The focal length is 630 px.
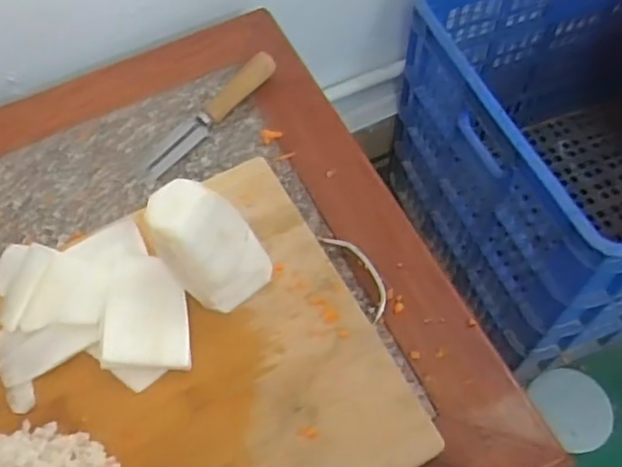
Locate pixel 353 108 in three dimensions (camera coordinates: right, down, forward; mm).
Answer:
(65, -188, 954)

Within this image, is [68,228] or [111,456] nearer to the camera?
[111,456]

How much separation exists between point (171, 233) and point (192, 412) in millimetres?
132

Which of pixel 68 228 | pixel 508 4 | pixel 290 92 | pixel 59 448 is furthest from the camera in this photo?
pixel 508 4

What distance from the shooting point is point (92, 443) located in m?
0.414

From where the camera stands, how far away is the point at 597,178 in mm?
1077

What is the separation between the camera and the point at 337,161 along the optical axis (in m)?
0.547

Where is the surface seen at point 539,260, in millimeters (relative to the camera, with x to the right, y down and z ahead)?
(247, 30, 684)

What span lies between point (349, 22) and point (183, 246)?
57.6cm

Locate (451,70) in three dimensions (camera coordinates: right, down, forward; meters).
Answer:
(0.158, -0.184, 0.714)

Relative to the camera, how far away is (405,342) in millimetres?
465

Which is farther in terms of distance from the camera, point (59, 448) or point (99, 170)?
point (99, 170)

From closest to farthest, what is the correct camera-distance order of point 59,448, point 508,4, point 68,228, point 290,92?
point 59,448 < point 68,228 < point 290,92 < point 508,4

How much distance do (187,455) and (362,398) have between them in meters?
0.122

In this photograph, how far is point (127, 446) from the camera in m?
0.420

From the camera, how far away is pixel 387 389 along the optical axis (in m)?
0.430

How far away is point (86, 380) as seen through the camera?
1.449 ft

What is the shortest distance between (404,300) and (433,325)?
0.028 m

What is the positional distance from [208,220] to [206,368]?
0.112 meters

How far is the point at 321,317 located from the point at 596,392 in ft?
1.873

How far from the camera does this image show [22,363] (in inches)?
17.58

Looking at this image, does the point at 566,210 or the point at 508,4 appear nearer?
the point at 566,210

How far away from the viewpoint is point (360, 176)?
53.9 cm
